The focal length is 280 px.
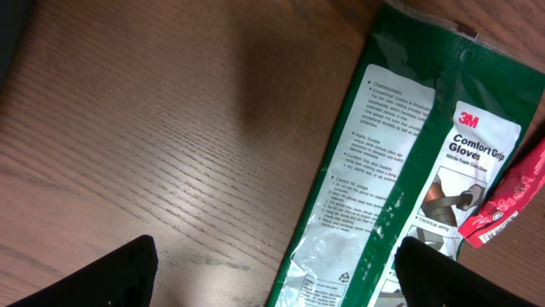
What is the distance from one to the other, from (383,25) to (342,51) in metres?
0.03

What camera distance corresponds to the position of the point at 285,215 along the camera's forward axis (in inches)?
8.31

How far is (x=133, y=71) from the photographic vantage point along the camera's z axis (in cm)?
18.4

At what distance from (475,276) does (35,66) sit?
0.822 ft

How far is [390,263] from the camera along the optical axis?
21.1 cm

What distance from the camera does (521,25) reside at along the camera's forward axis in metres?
0.19

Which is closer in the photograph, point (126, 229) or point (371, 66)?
point (371, 66)

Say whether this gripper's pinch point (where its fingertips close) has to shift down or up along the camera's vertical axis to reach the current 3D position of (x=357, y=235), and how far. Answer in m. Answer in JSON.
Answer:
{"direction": "down", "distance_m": 0.028}

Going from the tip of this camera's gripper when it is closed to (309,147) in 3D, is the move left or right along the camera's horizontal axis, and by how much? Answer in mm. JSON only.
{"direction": "right", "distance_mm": 26}

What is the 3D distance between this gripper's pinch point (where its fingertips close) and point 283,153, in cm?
11.1

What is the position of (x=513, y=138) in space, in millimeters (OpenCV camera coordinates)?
(175, -11, 201)

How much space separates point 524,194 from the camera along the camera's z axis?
20.1 cm

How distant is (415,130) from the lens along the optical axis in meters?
0.19

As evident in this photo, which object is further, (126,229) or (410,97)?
(126,229)

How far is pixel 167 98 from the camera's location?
188mm

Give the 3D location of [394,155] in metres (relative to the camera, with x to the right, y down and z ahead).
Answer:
(0.084, 0.001, 0.193)

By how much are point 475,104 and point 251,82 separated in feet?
0.52

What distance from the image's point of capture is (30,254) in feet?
0.68

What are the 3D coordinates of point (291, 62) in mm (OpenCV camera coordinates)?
(11, -62, 188)

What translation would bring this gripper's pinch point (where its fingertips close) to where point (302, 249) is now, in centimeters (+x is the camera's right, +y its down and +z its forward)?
(2.2, 3.8, 11.2)

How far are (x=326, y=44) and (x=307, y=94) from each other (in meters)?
0.04

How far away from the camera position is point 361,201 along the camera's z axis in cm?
20.1

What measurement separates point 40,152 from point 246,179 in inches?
5.73

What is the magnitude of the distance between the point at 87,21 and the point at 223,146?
11.8 centimetres

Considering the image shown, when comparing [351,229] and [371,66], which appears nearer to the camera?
[371,66]
